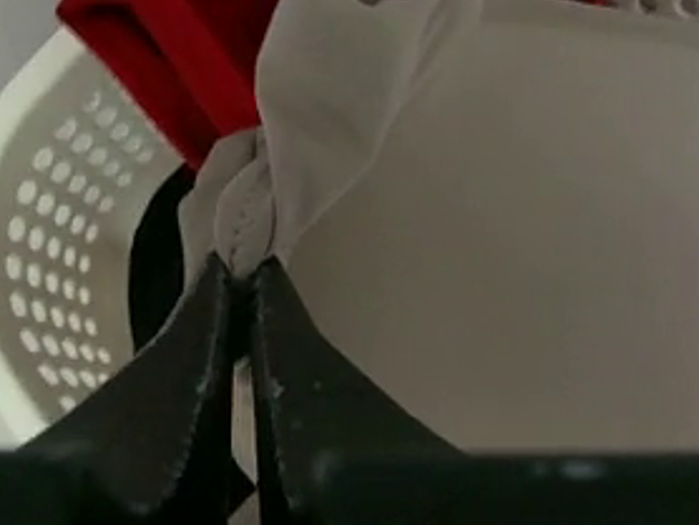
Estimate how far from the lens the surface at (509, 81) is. About 8.5 in from the camera.
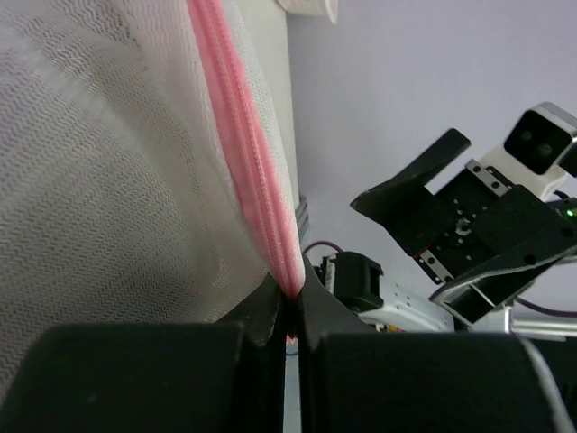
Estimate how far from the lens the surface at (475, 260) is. About 11.0 in from the camera.
